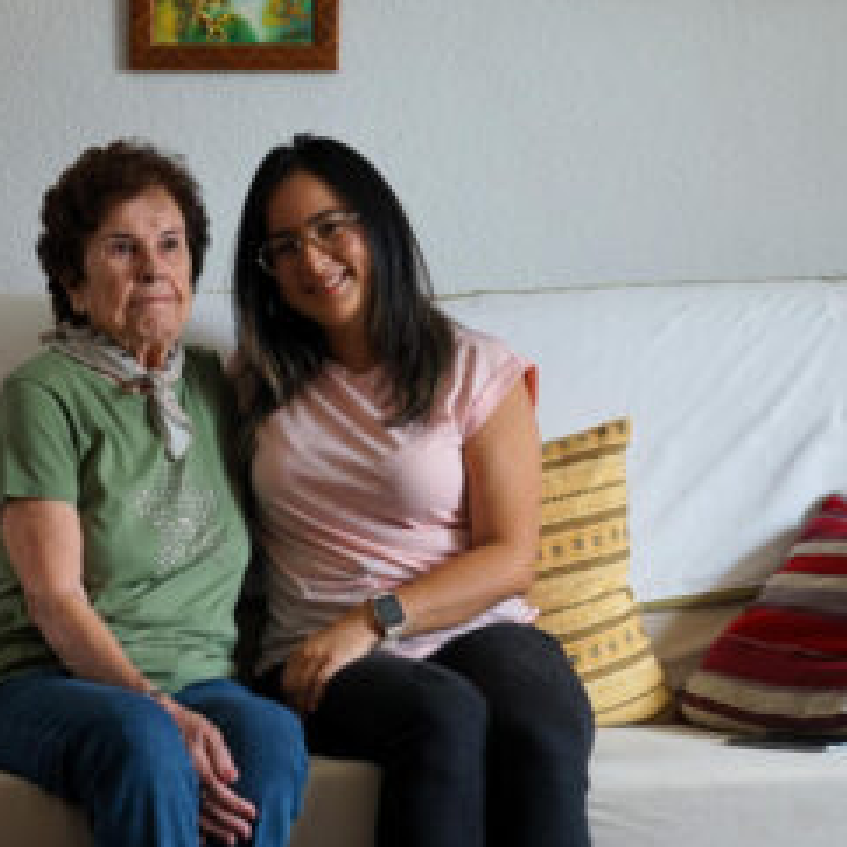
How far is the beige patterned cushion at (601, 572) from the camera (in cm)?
226.0
